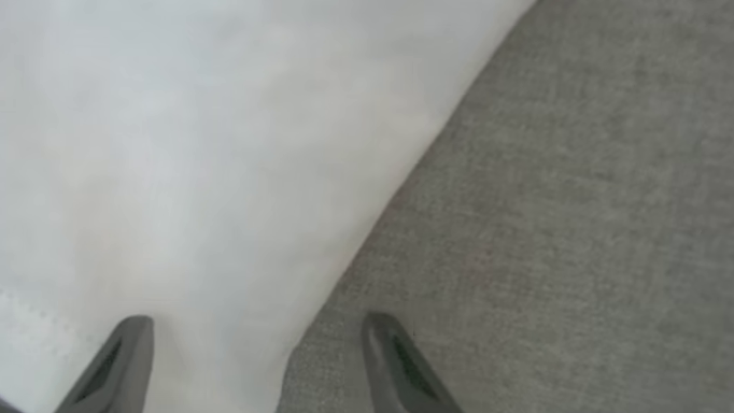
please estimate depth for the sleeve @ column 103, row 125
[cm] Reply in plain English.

I'd estimate 9.2 centimetres.

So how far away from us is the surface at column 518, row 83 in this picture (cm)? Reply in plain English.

Roughly 9.1 centimetres from the viewpoint.

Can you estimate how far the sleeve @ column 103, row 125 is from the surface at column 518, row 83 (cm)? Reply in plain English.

Around 7.1 centimetres, point to point.

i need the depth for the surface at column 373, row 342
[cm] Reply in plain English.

Roughly 9.1 centimetres from the viewpoint.

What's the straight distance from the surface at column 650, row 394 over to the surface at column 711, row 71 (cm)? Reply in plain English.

Close to 5.2 centimetres.

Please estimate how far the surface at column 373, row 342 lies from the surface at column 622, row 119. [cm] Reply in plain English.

Close to 5.2 centimetres.

